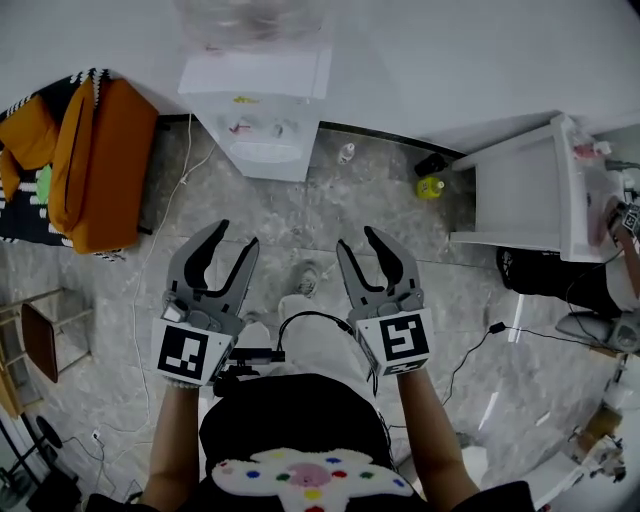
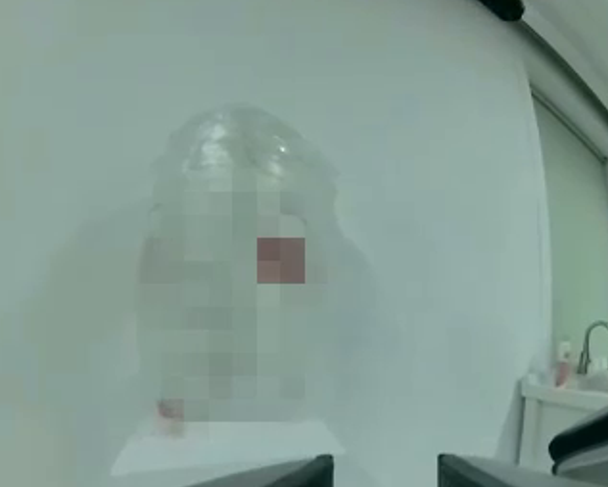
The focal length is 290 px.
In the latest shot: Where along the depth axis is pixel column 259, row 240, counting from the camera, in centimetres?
39.6 cm
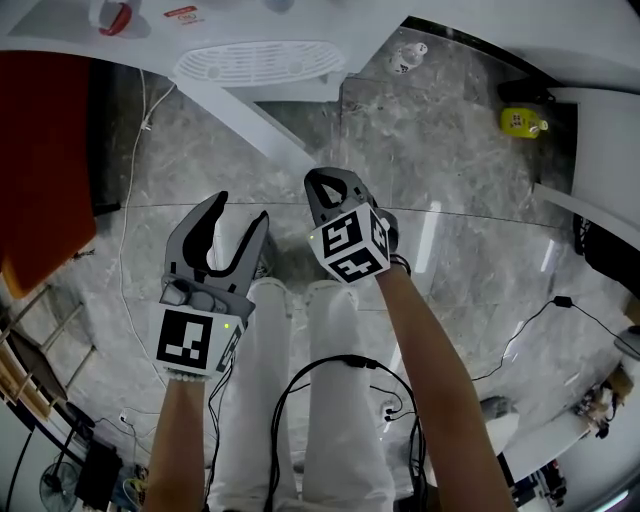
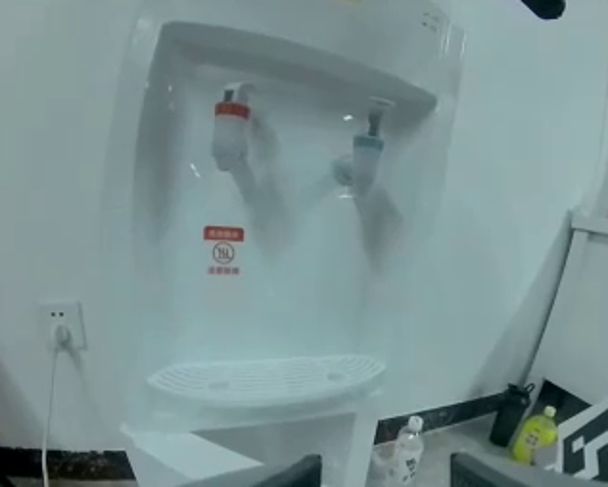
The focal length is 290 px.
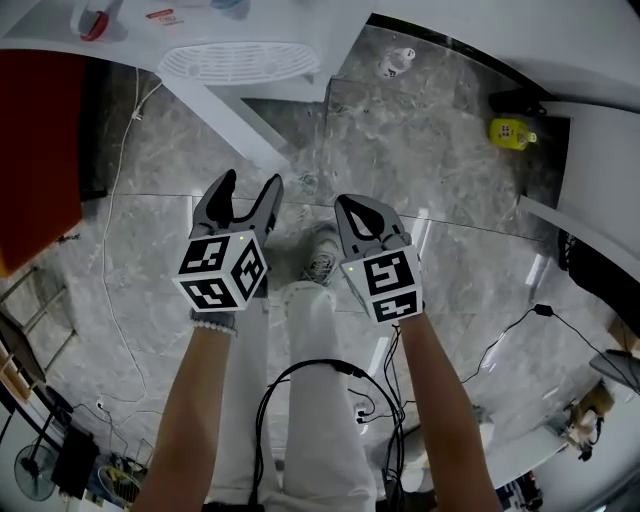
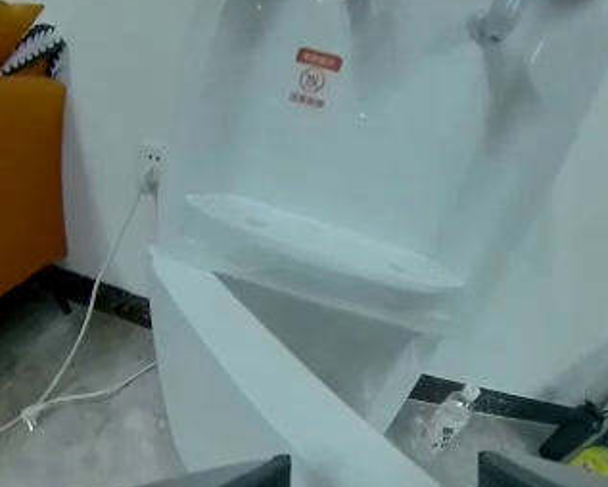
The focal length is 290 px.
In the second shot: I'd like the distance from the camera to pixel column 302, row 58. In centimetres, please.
80.7 cm
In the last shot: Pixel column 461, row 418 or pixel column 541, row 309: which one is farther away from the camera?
pixel column 541, row 309
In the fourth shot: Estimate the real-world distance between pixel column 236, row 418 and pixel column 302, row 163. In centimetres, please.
24.7 cm
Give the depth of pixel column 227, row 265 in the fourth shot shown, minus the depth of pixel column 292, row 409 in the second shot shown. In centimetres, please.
-13.9 cm
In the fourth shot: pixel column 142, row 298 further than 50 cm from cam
no
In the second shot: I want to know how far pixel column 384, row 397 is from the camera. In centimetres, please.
63.1 cm
